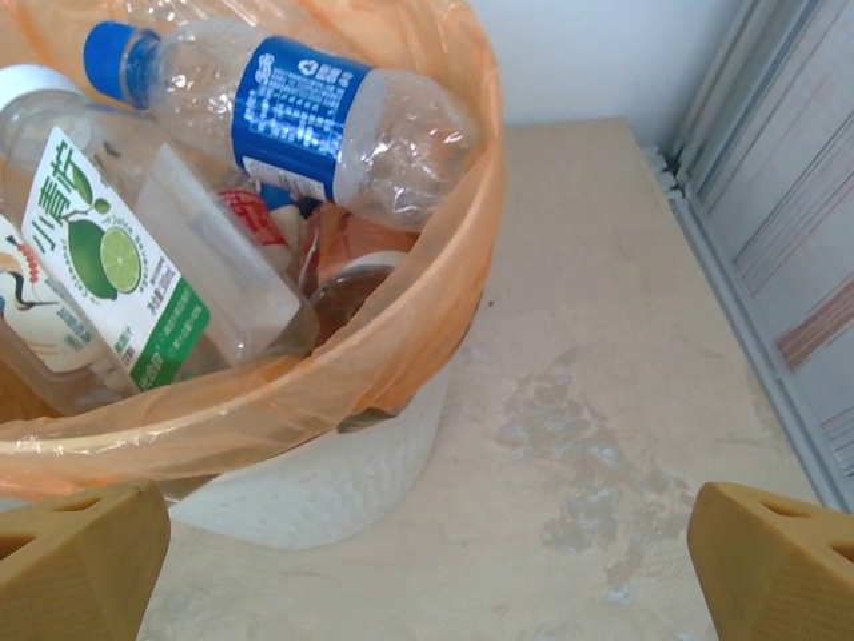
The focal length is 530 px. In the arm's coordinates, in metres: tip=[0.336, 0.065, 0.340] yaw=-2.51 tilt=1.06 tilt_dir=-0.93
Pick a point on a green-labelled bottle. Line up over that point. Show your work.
Green-labelled bottle: at (120, 267)
Spot straight below the gripper: (437, 625)
Error right in the image ~ -0.108 m
Error up in the image ~ 0.091 m
Image right, in the arm's axes = (cos(yaw), sin(yaw)) = (cos(-2.51), sin(-2.51)) = (-0.807, -0.590)
Image up, in the arm's axes = (-sin(yaw), cos(yaw)) = (0.590, -0.807)
Move = error right * image right + error up * image up = -0.108 * (-0.807, -0.590) + 0.091 * (0.590, -0.807) = (0.141, -0.010) m
New position = tip + move = (0.336, 0.065) + (0.141, -0.010) = (0.477, 0.055) m
Distance to move = sqrt(0.141**2 + (-0.010)**2) = 0.141 m
Lined up to begin with (within 0.02 m)? 0.141 >= 0.02, so no
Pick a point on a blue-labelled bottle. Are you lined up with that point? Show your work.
Blue-labelled bottle: at (320, 120)
Spot straight below the gripper: (437, 625)
Error right in the image ~ -0.039 m
Error up in the image ~ 0.139 m
Image right, in the arm's axes = (cos(yaw), sin(yaw)) = (cos(-2.51), sin(-2.51)) = (-0.807, -0.590)
Image up, in the arm's axes = (-sin(yaw), cos(yaw)) = (0.590, -0.807)
Move = error right * image right + error up * image up = -0.039 * (-0.807, -0.590) + 0.139 * (0.590, -0.807) = (0.113, -0.089) m
New position = tip + move = (0.336, 0.065) + (0.113, -0.089) = (0.449, -0.024) m
Distance to move = sqrt(0.113**2 + (-0.089)**2) = 0.144 m
Lined up (within 0.02 m)? 0.144 >= 0.02, so no
